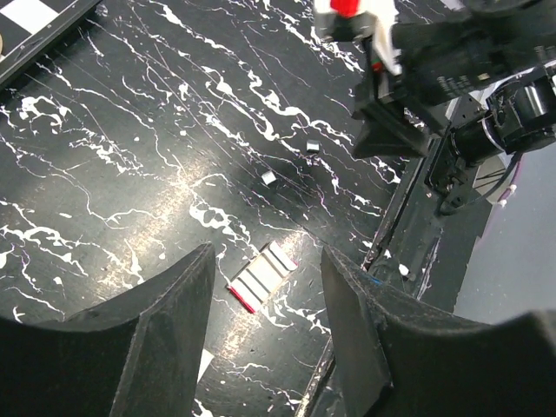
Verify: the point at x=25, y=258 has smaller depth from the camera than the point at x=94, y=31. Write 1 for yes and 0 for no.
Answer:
1
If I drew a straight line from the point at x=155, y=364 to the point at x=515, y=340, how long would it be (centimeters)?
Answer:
6.5 centimetres or so.
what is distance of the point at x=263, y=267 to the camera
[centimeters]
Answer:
Close to 36.1 centimetres.
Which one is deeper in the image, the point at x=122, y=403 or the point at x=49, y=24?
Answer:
Looks like the point at x=49, y=24.
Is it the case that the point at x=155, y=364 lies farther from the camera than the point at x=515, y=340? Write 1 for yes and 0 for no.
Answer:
1
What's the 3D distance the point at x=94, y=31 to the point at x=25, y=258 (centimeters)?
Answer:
Best guess: 25.1 centimetres.
